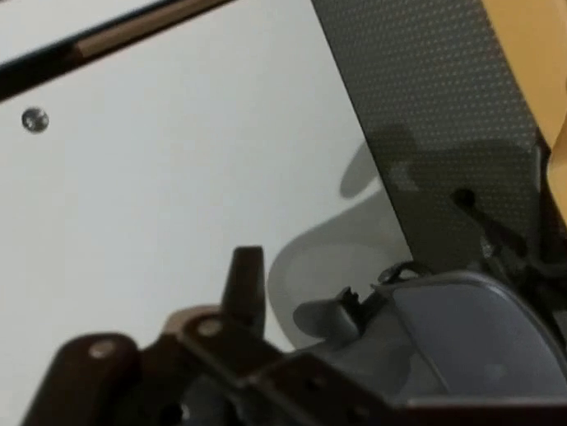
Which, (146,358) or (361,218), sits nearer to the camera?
(146,358)

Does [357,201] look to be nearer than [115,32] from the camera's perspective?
No

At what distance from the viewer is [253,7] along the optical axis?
1888 mm

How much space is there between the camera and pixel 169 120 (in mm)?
1739

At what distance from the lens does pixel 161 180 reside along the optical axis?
5.654 feet

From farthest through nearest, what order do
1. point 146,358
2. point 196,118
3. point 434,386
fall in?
1. point 196,118
2. point 434,386
3. point 146,358

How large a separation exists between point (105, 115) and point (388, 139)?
36.43 inches

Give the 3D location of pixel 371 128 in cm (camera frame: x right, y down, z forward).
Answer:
(30.7, -29.5, 208.2)

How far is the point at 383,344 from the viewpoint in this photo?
4.627 ft

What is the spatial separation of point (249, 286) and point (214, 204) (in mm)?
1669

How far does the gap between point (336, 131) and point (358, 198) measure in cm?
24.3

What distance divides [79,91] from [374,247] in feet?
3.546

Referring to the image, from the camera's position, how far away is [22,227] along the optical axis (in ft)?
5.064

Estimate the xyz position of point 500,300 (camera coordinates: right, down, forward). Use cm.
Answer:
(44.5, 17.9, 121.2)

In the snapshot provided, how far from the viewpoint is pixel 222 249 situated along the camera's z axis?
1799 millimetres

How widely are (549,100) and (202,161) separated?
1.201m

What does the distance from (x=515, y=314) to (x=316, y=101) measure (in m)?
1.045

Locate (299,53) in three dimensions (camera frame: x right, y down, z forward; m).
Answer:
(0.053, -0.523, 1.975)

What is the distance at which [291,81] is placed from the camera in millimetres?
1956

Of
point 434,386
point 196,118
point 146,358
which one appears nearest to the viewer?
point 146,358

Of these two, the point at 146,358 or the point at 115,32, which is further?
the point at 115,32

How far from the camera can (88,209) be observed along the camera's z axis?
5.322 ft

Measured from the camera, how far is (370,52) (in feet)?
6.206
